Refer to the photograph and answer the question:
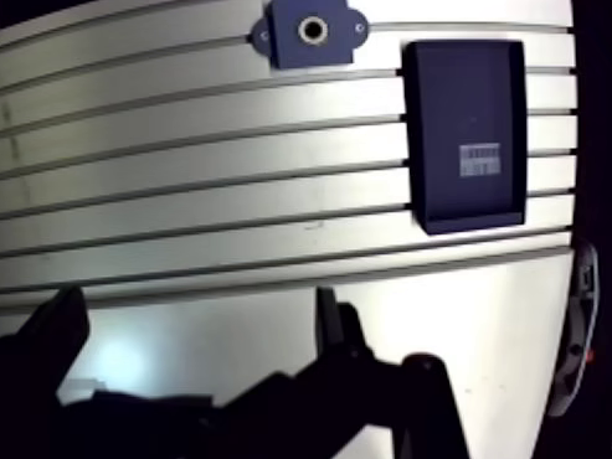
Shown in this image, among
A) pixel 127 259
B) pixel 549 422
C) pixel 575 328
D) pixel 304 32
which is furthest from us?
pixel 549 422

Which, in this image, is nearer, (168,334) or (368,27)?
(368,27)

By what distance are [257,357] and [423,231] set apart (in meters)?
0.249

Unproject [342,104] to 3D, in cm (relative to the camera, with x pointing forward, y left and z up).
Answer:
(48.8, -3.8, 13.1)

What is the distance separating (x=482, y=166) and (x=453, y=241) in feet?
0.313

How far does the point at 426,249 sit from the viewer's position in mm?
549

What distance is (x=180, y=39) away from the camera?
1.492ft

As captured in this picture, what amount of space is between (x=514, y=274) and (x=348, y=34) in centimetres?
35.1

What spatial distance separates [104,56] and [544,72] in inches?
19.57

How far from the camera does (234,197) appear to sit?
514 mm

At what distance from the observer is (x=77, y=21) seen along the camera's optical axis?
1.437 feet

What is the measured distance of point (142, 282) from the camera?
540 mm

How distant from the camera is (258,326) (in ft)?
1.819

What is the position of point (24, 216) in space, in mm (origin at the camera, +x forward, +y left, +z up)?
(506, 341, 18)

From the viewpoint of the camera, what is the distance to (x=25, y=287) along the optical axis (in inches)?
21.02

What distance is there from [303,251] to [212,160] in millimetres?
143

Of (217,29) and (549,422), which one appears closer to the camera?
(217,29)

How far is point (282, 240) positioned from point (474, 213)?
8.83 inches

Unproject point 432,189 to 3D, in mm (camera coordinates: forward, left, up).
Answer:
(517, -141, 45)

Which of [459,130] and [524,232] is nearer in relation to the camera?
[459,130]

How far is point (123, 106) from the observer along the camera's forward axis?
1.570 ft

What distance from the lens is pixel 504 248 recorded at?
21.84 inches

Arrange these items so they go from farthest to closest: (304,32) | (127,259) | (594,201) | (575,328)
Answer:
(594,201) > (575,328) > (127,259) > (304,32)
